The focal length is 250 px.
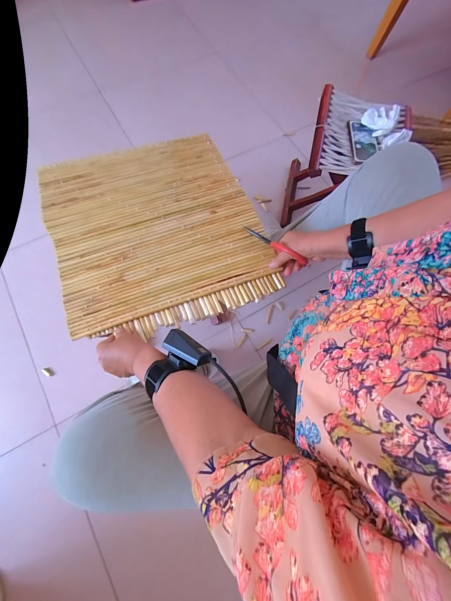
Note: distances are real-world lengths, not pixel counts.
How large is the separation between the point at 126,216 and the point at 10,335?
58.7cm

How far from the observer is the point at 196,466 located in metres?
0.232

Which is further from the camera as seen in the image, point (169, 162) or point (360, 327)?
point (169, 162)

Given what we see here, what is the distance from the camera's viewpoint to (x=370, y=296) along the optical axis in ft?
0.709

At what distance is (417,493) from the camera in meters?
0.106

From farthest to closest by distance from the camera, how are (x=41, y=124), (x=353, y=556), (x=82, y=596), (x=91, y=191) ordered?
(x=41, y=124) > (x=82, y=596) > (x=91, y=191) > (x=353, y=556)

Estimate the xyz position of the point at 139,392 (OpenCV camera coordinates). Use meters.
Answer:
(-0.134, 0.142, 0.383)

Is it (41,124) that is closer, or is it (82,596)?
(82,596)

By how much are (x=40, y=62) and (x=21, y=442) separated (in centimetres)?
194.3

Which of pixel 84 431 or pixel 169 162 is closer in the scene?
pixel 84 431

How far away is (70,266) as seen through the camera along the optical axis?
50.4 centimetres

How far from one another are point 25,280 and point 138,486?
0.821 m

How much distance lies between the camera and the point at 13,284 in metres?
0.823

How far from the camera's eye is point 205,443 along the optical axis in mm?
244

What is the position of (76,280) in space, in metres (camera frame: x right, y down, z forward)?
(-0.298, -0.040, 0.495)

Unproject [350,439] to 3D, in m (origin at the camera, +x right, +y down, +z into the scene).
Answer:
(0.071, 0.079, 0.141)

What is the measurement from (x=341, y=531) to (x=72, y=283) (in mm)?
537

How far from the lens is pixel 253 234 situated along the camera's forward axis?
547 millimetres

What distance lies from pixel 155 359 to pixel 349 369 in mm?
276

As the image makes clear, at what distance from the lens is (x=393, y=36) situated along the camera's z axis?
1.299 metres

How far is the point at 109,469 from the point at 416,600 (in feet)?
1.006

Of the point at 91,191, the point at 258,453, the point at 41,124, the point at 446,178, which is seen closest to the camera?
the point at 258,453

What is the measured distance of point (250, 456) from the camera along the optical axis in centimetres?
21.1
